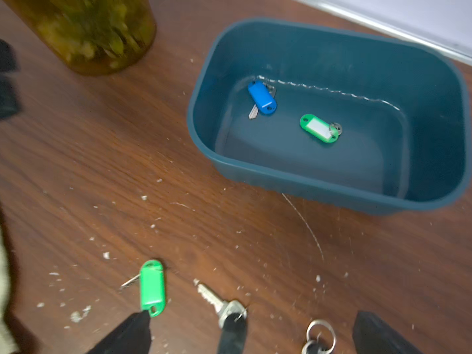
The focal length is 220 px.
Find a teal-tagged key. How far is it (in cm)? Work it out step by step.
Location: (324, 131)
Edge pixels: (300, 121), (339, 135)
Size in the image = sqrt((339 - 300)**2 + (135 - 121)**2) = 41 px
Real size ~ 4.9 cm
Depth = focal length * real size / size in the image = 220 * 4.9 / 41 = 26.3 cm
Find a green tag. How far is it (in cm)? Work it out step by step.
Location: (152, 277)
Edge pixels: (140, 289), (164, 287)
Size in the image = sqrt((164 - 140)**2 + (289 - 287)**2) = 24 px
Real size ~ 2.4 cm
Depth = focal length * real size / size in the image = 220 * 2.4 / 24 = 22.0 cm
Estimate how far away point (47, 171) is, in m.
0.28
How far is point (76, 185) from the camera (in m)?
0.27
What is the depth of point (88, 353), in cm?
6.8
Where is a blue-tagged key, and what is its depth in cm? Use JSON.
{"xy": [267, 105], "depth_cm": 28.4}
